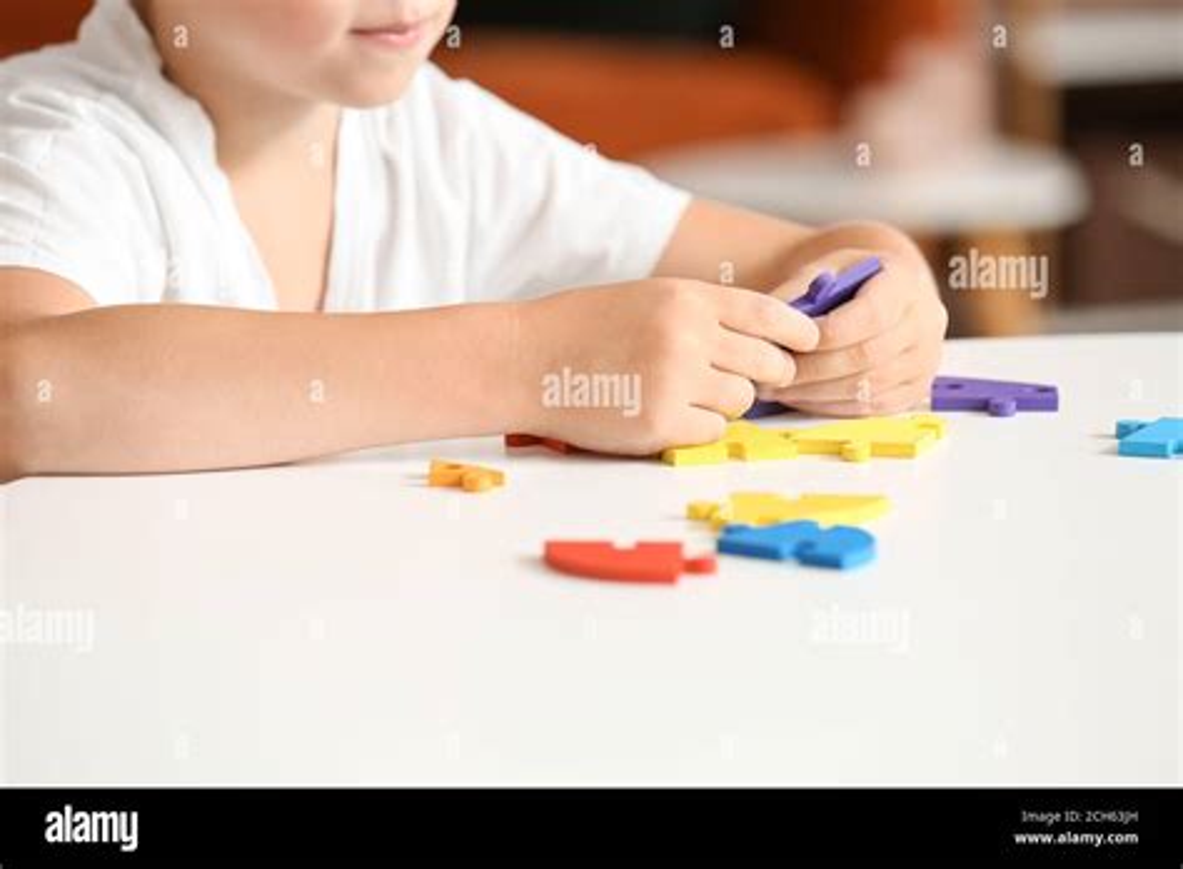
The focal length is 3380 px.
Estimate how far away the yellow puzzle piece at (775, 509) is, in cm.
97.0
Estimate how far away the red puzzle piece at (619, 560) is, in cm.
91.7
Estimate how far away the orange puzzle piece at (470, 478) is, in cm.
101.4
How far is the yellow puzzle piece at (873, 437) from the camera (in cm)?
106.8
